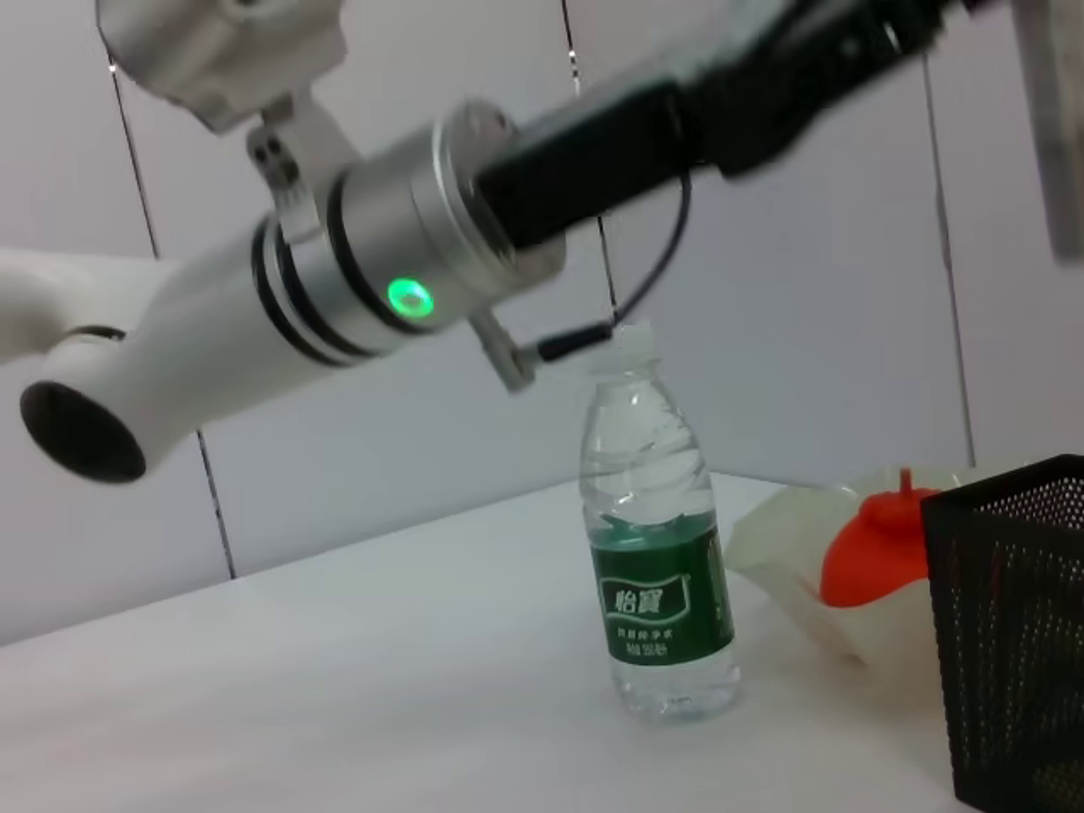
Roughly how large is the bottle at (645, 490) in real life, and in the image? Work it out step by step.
Real size: about 15.6 cm
Endpoints: (623, 368), (686, 717)
Size in the image = sqrt((686 - 623)^2 + (717 - 368)^2) = 355 px
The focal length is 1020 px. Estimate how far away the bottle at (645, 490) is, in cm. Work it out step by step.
Distance from the camera = focal length * real size / size in the image = 1020 * 15.6 / 355 = 44.8 cm
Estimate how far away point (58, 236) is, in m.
0.808
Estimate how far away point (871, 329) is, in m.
0.723
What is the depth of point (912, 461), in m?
0.712
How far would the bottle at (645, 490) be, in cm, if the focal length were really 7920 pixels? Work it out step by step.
Distance from the camera = focal length * real size / size in the image = 7920 * 15.6 / 355 = 348.0 cm
